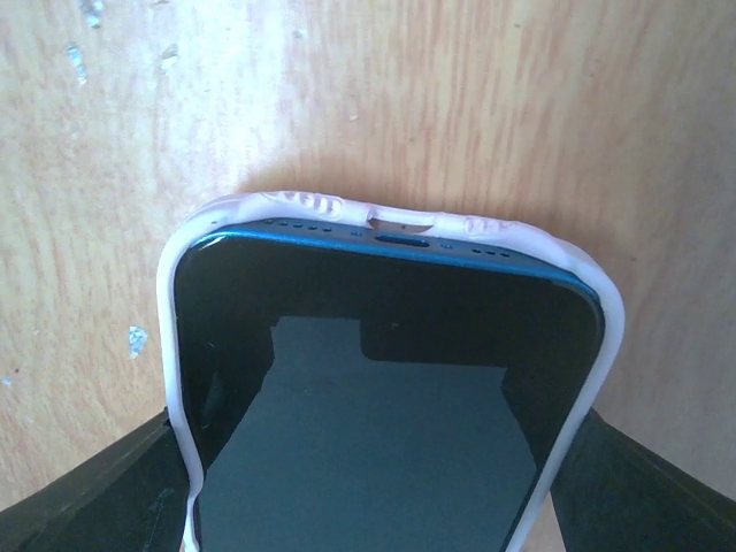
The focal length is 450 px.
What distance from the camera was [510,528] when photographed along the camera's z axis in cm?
9.9

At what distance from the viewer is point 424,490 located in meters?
0.096

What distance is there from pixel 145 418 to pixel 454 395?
79 millimetres

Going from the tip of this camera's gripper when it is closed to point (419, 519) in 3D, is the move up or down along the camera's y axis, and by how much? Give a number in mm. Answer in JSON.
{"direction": "down", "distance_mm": 21}

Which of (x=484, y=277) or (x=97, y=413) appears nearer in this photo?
(x=484, y=277)

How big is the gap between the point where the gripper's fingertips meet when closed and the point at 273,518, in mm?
31

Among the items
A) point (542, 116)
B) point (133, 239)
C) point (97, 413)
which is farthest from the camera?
point (97, 413)

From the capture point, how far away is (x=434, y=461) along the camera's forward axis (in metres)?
0.092

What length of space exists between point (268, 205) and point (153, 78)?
0.030 meters

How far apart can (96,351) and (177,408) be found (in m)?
0.036

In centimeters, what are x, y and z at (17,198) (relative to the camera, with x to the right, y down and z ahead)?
(-7.0, -1.5, 9.0)

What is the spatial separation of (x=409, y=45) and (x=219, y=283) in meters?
0.048

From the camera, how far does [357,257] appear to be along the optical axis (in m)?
0.070

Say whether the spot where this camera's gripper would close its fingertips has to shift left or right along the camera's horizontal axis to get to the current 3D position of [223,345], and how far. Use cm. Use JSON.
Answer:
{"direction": "left", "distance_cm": 2.5}

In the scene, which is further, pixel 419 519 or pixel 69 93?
pixel 419 519

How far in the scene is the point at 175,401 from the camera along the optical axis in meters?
0.084

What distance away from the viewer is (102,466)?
0.066 metres

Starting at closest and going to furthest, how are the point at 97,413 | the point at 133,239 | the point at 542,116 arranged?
the point at 542,116
the point at 133,239
the point at 97,413

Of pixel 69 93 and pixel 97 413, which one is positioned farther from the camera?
pixel 97 413

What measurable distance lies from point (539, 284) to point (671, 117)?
1.26 inches

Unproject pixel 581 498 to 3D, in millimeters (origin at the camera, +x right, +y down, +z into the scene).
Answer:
(39, 40, 80)

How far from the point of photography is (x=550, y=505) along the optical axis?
0.107m

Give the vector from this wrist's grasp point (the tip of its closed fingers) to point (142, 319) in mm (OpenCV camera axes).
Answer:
(-50, -24, 4)

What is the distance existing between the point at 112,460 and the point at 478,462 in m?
0.067

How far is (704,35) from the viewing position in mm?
63

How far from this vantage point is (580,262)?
0.243 feet

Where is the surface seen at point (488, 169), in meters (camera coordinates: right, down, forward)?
(0.021, -0.017, 0.076)
